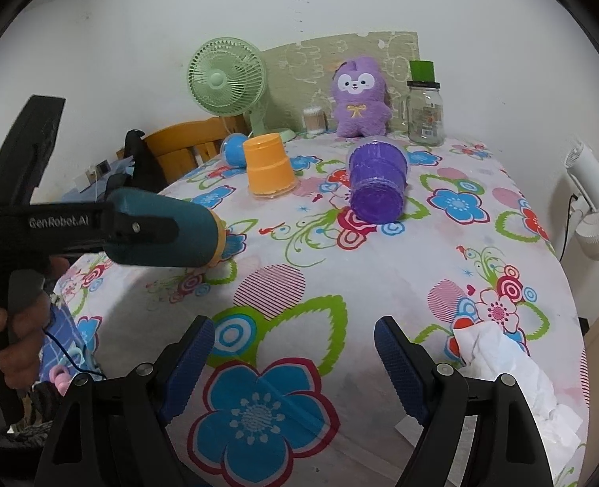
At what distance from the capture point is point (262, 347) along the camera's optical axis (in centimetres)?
15.2

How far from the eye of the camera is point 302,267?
21.0 centimetres

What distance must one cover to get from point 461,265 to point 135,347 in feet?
0.947

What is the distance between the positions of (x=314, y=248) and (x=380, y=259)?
0.062 meters

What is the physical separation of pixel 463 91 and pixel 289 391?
2.290 feet

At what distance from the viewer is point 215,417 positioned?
0.112 metres

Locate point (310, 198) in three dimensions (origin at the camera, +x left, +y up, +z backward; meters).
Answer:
(-0.015, 0.057, -0.310)

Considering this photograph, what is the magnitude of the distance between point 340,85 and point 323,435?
0.635 m

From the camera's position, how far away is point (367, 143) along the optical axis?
24.8 centimetres

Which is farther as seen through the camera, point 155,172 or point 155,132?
point 155,172

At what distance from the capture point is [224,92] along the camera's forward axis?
0.480m

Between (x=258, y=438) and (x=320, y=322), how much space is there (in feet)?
0.289

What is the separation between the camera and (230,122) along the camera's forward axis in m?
0.717

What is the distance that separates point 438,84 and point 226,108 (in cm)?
49.2

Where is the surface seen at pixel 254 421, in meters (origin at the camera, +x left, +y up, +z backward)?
(0.025, -0.101, -0.110)

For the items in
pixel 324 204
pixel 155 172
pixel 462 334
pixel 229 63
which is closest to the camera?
pixel 462 334

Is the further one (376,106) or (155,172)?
(155,172)

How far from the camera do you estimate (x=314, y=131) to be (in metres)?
0.634

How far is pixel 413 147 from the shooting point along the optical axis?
436 millimetres

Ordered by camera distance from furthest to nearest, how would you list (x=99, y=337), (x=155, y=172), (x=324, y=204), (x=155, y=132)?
1. (x=155, y=172)
2. (x=155, y=132)
3. (x=324, y=204)
4. (x=99, y=337)

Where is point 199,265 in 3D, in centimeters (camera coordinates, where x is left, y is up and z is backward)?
(9.1, -2.0, -20.8)

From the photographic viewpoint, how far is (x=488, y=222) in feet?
0.688

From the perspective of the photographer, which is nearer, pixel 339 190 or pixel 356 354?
pixel 356 354
